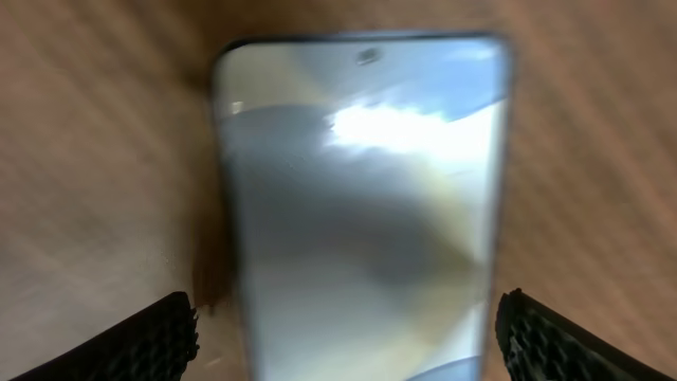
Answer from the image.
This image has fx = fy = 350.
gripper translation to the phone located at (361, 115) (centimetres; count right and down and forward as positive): [+0.7, -4.9, +2.3]
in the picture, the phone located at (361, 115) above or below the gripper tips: above
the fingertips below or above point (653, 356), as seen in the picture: above
